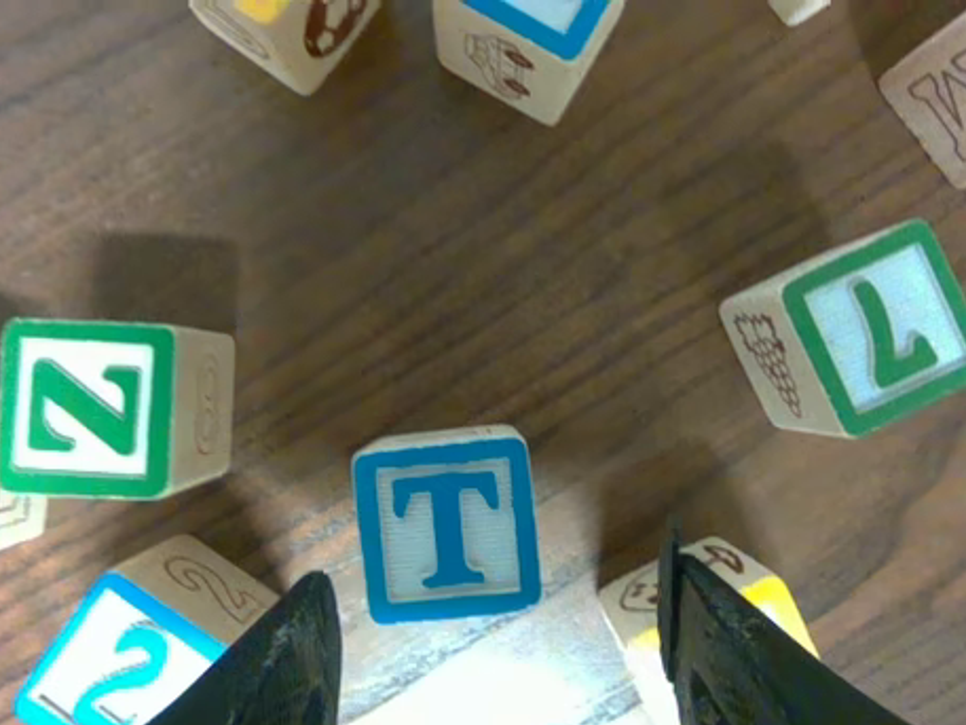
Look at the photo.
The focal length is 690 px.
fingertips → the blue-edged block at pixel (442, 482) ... 28 mm
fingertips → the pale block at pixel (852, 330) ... 80 mm
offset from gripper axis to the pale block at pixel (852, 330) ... 63 mm right, then 30 mm up
